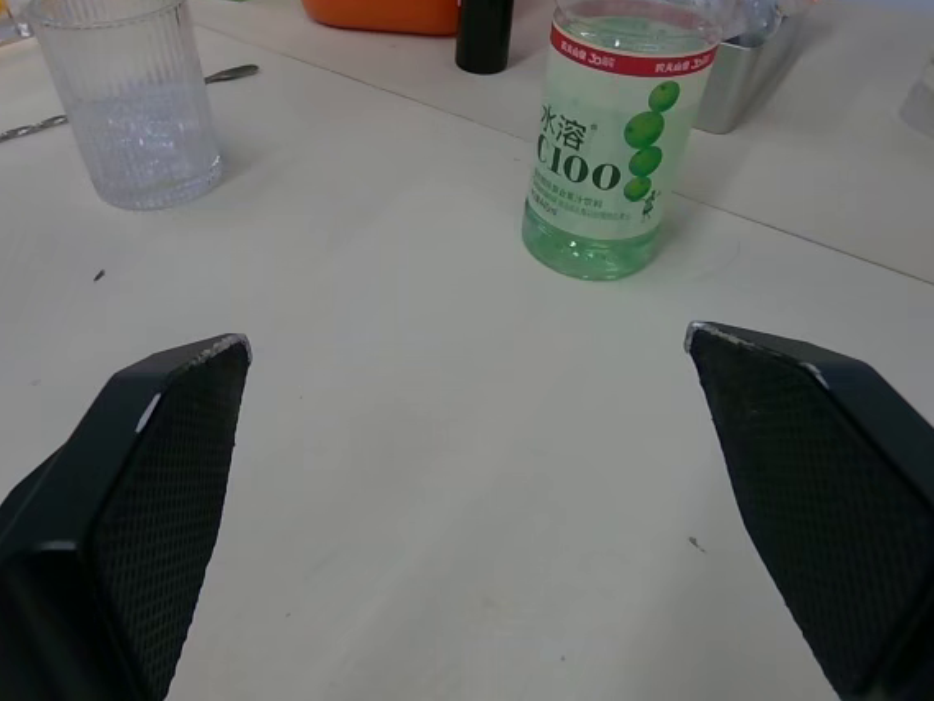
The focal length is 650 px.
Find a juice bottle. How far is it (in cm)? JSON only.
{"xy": [626, 109], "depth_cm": 24.4}
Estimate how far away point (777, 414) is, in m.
0.08
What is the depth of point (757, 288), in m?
0.29
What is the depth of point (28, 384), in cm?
24.5
